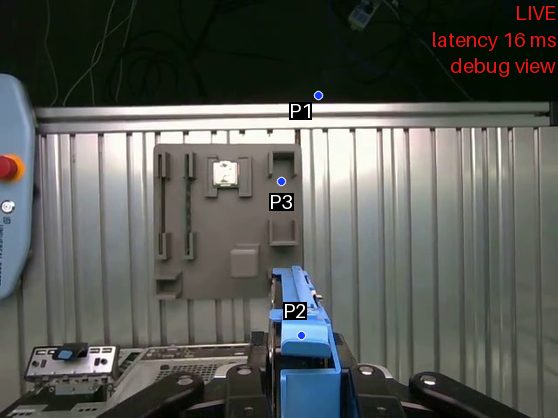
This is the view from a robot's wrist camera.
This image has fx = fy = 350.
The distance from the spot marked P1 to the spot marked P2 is 1324 mm.
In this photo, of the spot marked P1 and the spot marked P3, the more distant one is the spot marked P1.
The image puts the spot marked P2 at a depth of 117 mm.
